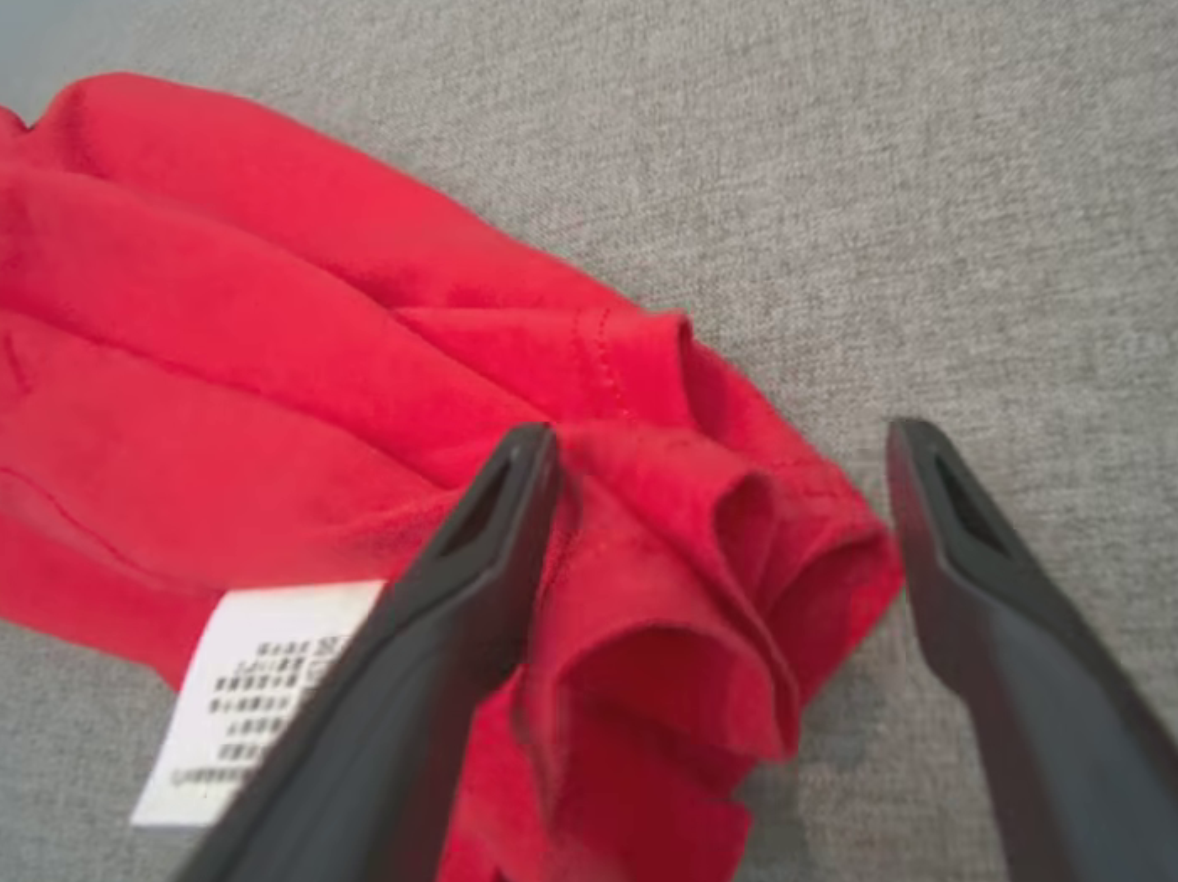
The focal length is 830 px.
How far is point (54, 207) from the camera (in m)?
0.170
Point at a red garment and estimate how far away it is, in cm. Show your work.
Position in the image: (141, 353)
Opposite edges: (138, 660), (451, 202)
Size in the image = √((451 - 138)² + (660 - 202)²) = 555 px
Physical size ≈ 10.6 cm
Depth = focal length × physical size / size in the image = 830 × 10.6 / 555 = 15.9 cm
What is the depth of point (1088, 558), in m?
0.105
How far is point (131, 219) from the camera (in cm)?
16.6
